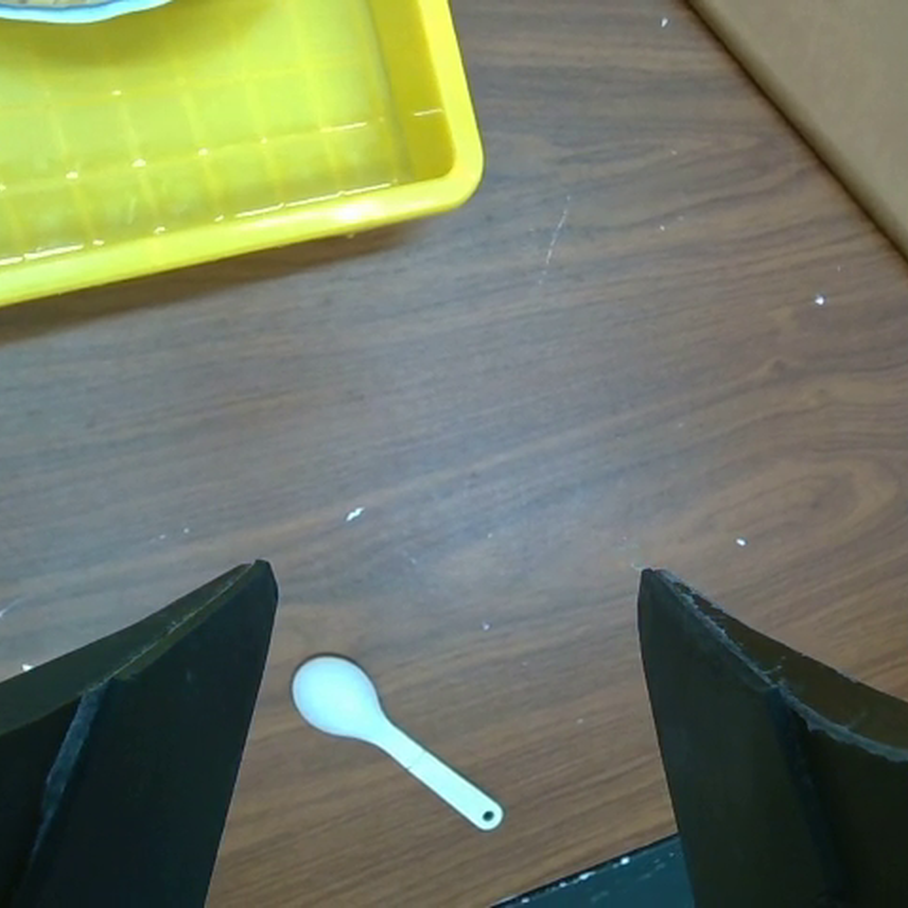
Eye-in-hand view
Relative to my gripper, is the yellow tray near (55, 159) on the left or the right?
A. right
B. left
B
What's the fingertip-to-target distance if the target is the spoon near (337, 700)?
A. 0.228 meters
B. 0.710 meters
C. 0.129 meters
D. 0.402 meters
A
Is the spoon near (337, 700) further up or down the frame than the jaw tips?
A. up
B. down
B
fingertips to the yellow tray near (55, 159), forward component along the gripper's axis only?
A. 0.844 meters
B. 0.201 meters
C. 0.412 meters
B
